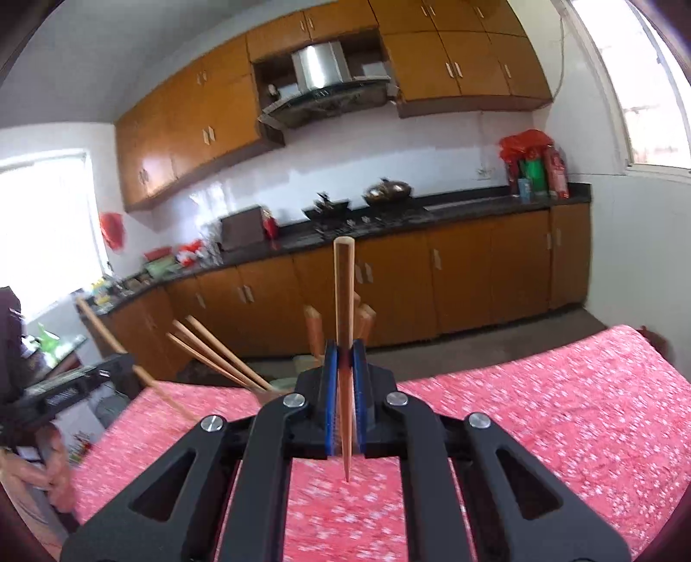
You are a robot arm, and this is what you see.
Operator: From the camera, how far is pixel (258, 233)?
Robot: The camera depth at pixel (258, 233) is 2.01 metres.
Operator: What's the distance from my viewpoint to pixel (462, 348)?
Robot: Pixel (462, 348) has a depth from the camera of 1.46 metres.
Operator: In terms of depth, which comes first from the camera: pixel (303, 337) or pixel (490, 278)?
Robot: Between pixel (303, 337) and pixel (490, 278), the one closer to the camera is pixel (490, 278).
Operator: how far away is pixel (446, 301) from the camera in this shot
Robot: In camera coordinates, pixel (446, 301) has a depth of 1.46 metres.
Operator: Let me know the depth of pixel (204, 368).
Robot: Looking through the camera, pixel (204, 368) is about 1.85 metres away.
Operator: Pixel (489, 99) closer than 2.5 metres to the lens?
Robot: Yes
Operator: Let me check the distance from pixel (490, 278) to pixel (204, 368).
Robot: The Euclidean distance from pixel (490, 278) to pixel (204, 368) measures 2.14 metres.
